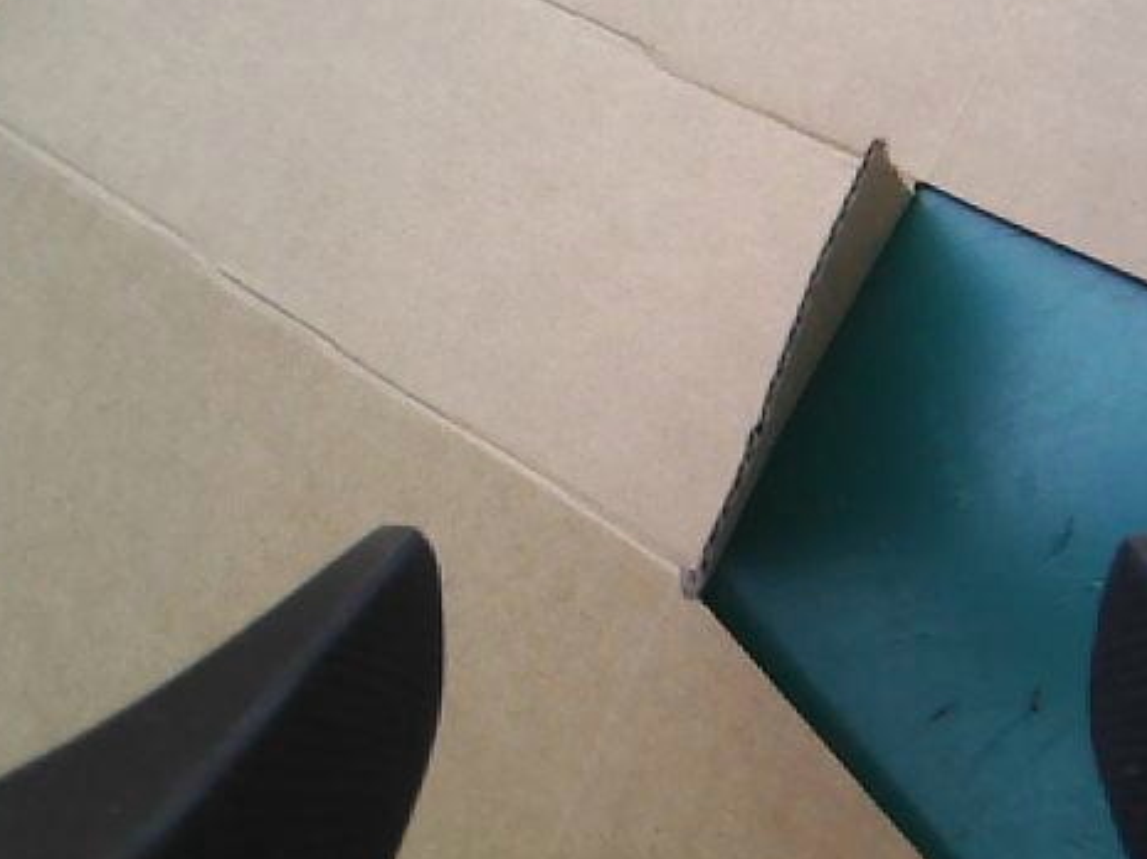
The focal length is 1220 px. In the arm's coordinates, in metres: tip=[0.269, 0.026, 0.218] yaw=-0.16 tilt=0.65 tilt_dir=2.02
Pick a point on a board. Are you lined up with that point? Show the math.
Board: pixel (462, 208)
Spot straight below the gripper: (1023, 559)
Offset right in the image ≈ -0.142 m
Offset up in the image ≈ 0.082 m
Image right, in the arm's axes = (cos(yaw), sin(yaw)) = (cos(-0.16), sin(-0.16)) = (0.987, -0.159)
Image up, in the arm's axes = (-sin(yaw), cos(yaw)) = (0.159, 0.987)
Move = offset right × image right + offset up × image up = -0.142 × (0.987, -0.159) + 0.082 × (0.159, 0.987) = (-0.127, 0.104) m
New position = tip + move = (0.269, 0.026) + (-0.127, 0.104) = (0.142, 0.130) m
Length of the move = √((-0.127)² + 0.104²) = 0.164 m
Lined up (within 0.02 m)? 0.164 ≥ 0.02, so no
